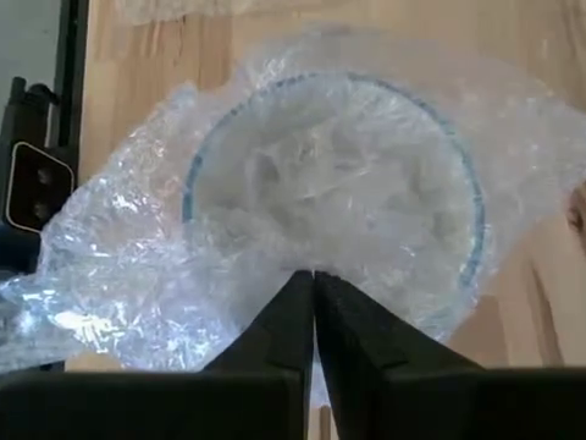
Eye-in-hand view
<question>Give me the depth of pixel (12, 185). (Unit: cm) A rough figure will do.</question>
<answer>Roughly 18 cm.</answer>
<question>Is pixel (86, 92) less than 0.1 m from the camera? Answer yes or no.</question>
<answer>No.</answer>
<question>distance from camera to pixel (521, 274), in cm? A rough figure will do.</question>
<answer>Roughly 20 cm.</answer>
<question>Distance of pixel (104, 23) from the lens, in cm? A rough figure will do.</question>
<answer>Roughly 25 cm.</answer>
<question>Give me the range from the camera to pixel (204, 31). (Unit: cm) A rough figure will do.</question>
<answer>Roughly 25 cm.</answer>
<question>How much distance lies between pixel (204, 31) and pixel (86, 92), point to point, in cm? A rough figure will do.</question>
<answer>Roughly 8 cm.</answer>
